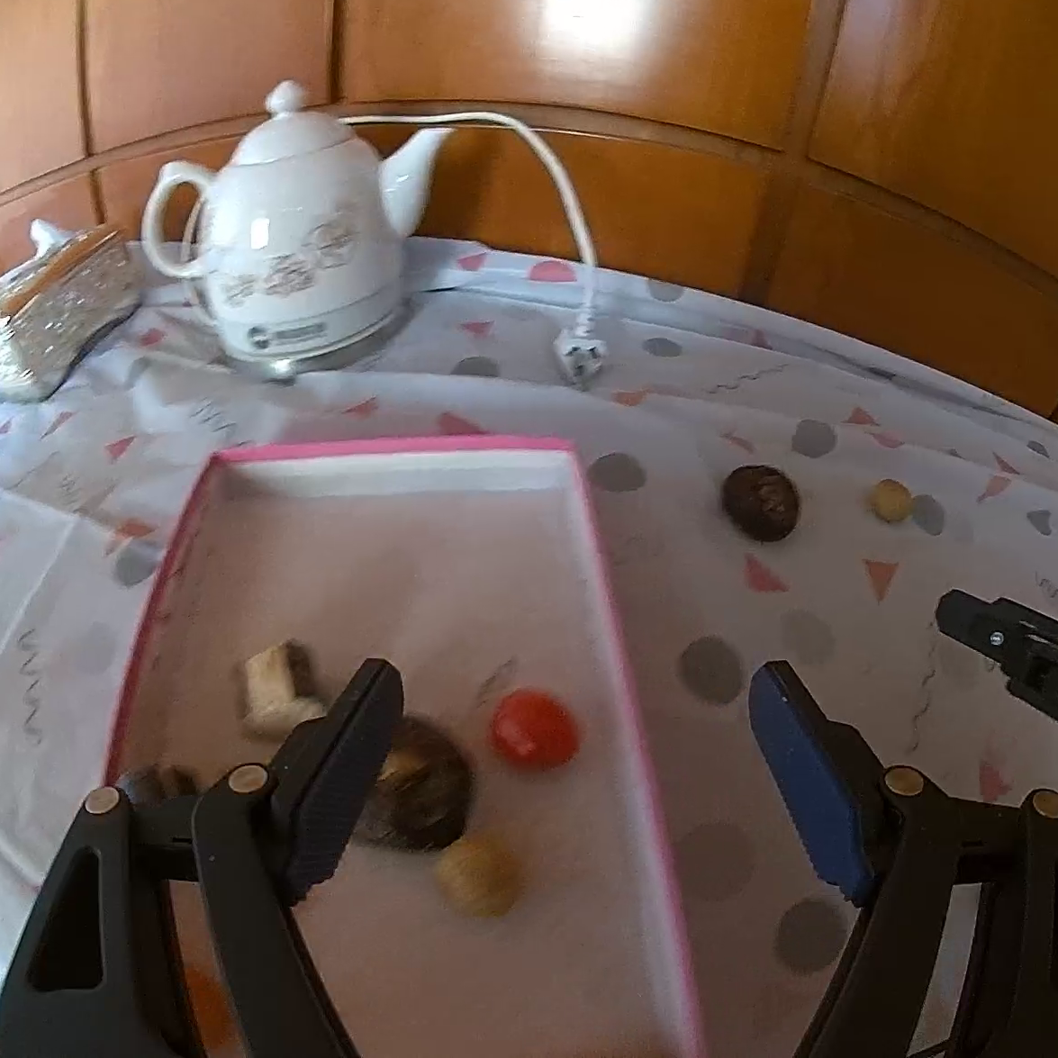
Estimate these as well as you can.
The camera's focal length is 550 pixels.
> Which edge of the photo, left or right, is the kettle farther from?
right
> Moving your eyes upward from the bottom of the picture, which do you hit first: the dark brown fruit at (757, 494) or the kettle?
the dark brown fruit
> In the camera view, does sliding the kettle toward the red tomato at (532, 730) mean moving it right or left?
right
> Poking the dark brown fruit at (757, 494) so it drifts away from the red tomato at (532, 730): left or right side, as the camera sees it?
left
